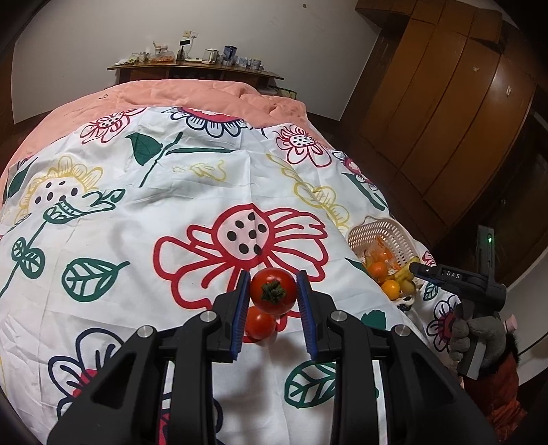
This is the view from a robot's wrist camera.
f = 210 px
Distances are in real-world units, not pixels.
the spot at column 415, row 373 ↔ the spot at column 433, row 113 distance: 2103 millimeters
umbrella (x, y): Umbrella not visible
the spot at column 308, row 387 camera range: 133 millimeters
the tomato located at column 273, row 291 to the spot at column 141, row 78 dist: 2544 millimeters
